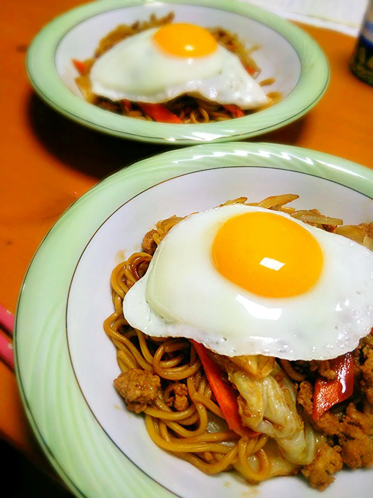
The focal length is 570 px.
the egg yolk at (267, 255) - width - 0.044 m
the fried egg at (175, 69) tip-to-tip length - 0.103 m
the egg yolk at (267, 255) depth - 0.225 m
